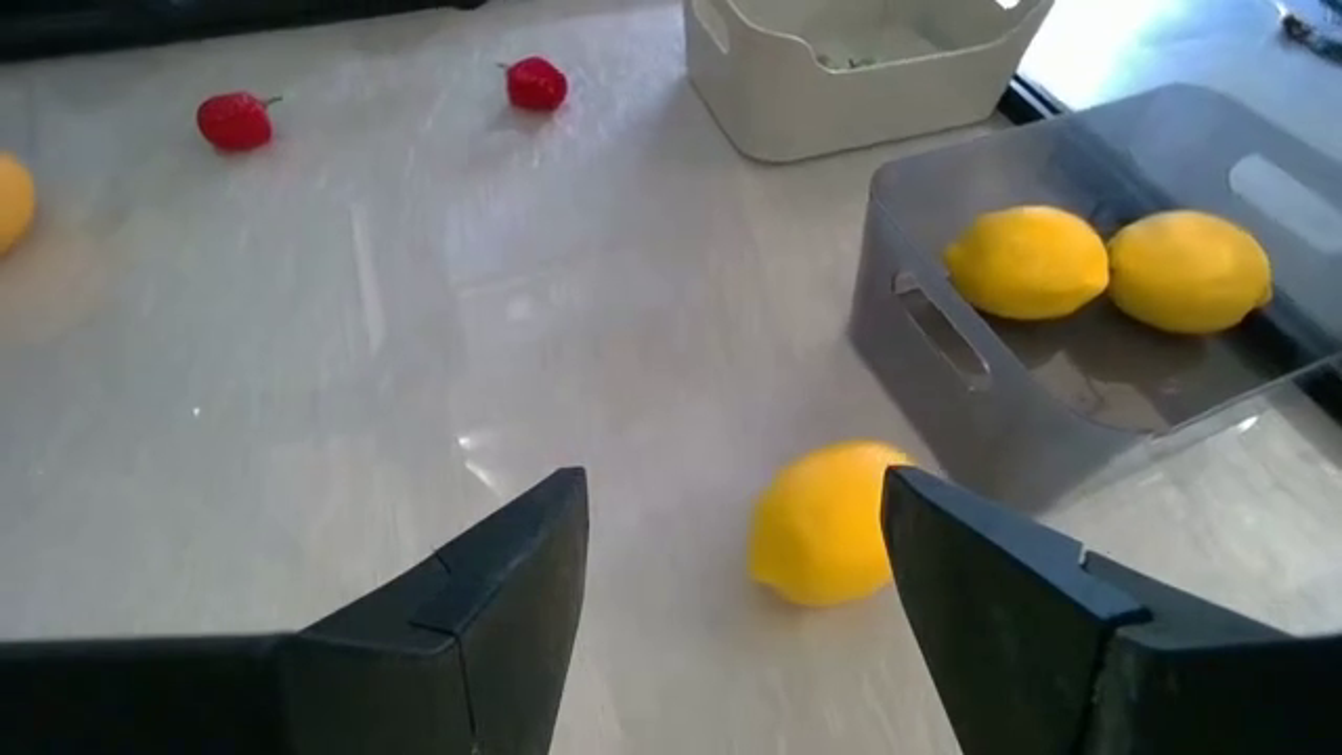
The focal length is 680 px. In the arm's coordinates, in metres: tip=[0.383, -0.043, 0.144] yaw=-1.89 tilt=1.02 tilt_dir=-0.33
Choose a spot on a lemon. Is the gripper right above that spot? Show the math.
Lemon: at (829, 523)
Going straight down, the gripper lands at: (708, 704)
Offset right in the image: about 0.037 m
Offset up in the image: about 0.044 m
Image right, in the arm's axes = (cos(yaw), sin(yaw)) = (cos(-1.89), sin(-1.89)) = (-0.314, -0.949)
Image up, in the arm's axes = (-sin(yaw), cos(yaw)) = (0.949, -0.314)
Move = offset right * image right + offset up * image up = 0.037 * (-0.314, -0.949) + 0.044 * (0.949, -0.314) = (0.030, -0.049) m
Target = tip + move = (0.383, -0.043) + (0.030, -0.049) = (0.413, -0.092) m
Length of the move = sqrt(0.030^2 + (-0.049)^2) = 0.057 m
Lined up (within 0.02 m)? 0.057 >= 0.02, so no
